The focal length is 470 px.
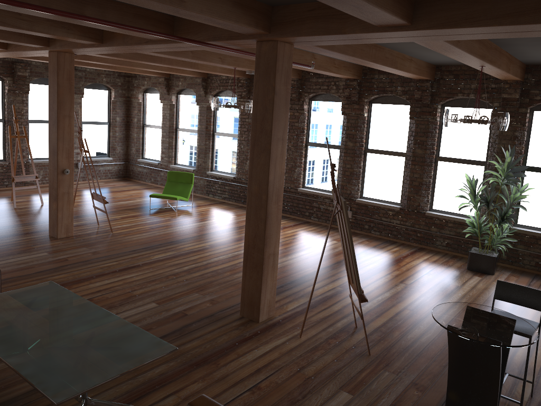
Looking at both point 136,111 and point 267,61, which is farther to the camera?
point 136,111

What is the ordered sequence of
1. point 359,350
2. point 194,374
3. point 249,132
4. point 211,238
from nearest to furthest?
point 194,374
point 359,350
point 211,238
point 249,132

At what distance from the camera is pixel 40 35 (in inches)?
235

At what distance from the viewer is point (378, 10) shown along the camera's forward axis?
337cm

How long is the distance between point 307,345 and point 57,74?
227 inches

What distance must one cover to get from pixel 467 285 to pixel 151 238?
5.25 metres

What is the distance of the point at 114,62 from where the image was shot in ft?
32.5

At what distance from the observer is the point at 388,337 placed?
513 centimetres

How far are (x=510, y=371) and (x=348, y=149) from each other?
5804 mm

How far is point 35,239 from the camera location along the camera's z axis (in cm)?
777

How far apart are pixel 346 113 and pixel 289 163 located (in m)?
1.81

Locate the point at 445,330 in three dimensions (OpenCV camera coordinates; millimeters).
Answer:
(2023, 1718, 5407)

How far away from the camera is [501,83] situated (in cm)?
786

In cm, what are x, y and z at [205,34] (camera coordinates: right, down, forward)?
(-73, -165, 526)

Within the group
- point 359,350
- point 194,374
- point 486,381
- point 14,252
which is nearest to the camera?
point 486,381

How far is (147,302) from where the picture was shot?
5606 millimetres

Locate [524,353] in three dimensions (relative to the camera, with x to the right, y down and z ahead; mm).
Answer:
(2698, 1829, 4963)

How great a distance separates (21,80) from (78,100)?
5.46ft

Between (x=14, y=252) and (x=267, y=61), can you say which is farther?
(x=14, y=252)

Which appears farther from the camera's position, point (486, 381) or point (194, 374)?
point (194, 374)

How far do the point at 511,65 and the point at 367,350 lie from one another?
183 inches

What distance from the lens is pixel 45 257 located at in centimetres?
696

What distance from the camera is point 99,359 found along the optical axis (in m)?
3.28
